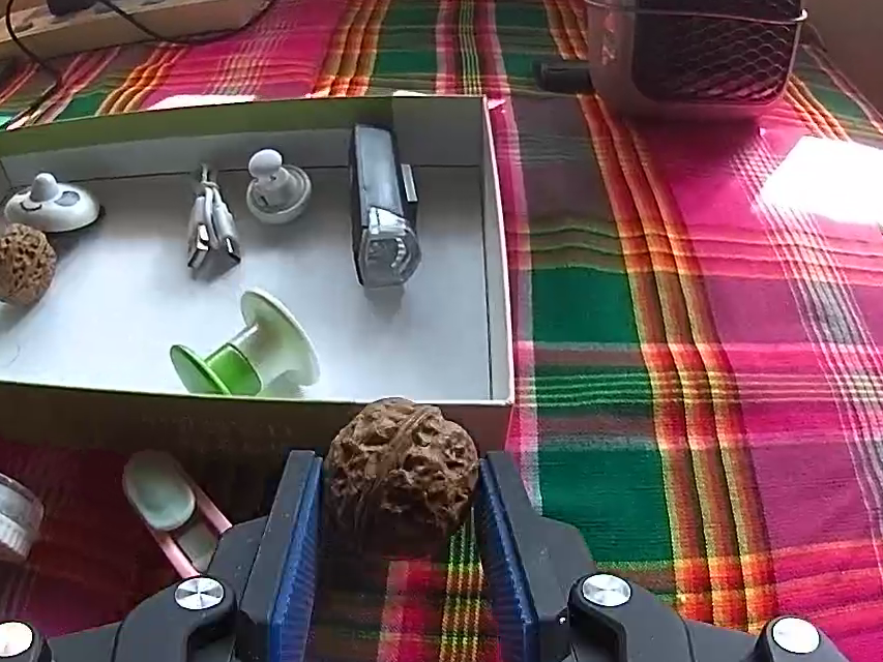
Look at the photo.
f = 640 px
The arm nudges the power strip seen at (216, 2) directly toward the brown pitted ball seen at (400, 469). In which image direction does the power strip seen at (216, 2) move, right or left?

right

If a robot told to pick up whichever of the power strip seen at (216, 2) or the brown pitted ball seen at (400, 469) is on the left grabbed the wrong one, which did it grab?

the brown pitted ball

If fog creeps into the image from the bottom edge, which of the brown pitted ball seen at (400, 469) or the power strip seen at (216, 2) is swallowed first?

the brown pitted ball

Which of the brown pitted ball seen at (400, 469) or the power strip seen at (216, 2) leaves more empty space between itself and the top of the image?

the brown pitted ball

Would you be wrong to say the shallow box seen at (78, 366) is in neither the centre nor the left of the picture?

yes

